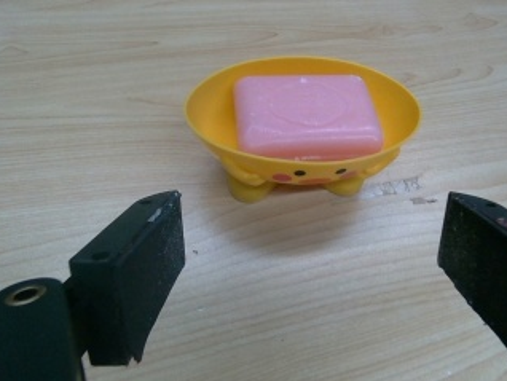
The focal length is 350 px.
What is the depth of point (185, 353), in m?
0.17
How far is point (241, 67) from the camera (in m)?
0.20
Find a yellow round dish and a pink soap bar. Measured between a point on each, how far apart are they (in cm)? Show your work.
Yellow round dish: pixel (257, 171), depth ≈ 17.2 cm
Pink soap bar: pixel (305, 115), depth ≈ 18.0 cm
Gap in the image plane ≈ 3.8 cm
Depth gap = 18.0 - 17.2 = 0.8 cm
Total distance = √(gap in the image plane² + depth gap²) = √(3.8² + 0.8²) = 3.9 cm
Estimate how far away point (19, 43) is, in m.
0.26
